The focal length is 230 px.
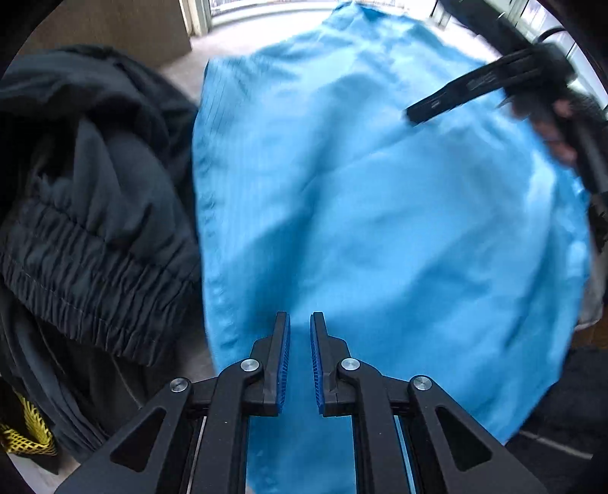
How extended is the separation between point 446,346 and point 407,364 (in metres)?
0.031

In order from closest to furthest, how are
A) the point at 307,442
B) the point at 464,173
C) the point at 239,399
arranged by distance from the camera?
the point at 239,399
the point at 307,442
the point at 464,173

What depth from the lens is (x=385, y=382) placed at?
0.070 metres

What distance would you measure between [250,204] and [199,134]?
7.5cm

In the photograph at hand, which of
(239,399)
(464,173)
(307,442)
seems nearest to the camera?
(239,399)

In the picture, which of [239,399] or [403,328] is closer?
[239,399]

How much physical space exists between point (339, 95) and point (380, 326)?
184mm

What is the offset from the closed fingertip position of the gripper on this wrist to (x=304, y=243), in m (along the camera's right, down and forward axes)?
(0.002, -0.043, 0.007)

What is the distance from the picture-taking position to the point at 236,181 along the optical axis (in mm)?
140

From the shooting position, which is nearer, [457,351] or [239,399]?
[239,399]

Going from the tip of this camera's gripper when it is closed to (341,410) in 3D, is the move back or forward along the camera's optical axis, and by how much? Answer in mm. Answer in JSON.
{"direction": "back", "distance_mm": 68}

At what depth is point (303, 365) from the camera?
122 mm

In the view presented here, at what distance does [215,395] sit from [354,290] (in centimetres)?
9.5

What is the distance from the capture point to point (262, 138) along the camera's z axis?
151mm

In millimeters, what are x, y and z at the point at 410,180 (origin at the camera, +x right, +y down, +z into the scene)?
(79, -55, 150)

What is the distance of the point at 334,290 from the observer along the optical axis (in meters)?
0.132

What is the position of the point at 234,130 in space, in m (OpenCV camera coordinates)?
(-0.051, -0.095, 0.152)

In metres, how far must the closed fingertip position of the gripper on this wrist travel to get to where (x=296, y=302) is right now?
0.010

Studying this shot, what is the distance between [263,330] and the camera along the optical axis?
122 millimetres

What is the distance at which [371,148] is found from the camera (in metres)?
0.158

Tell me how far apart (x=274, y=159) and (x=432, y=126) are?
14.8 cm

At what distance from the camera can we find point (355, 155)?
156mm

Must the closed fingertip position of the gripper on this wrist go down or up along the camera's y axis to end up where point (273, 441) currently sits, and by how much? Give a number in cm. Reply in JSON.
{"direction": "down", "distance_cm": 7.6}

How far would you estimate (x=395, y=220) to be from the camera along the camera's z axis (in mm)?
143

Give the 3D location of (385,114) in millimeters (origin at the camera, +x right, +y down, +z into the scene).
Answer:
(72, -123, 166)

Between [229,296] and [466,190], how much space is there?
0.622 ft

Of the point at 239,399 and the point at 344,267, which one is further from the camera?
the point at 344,267
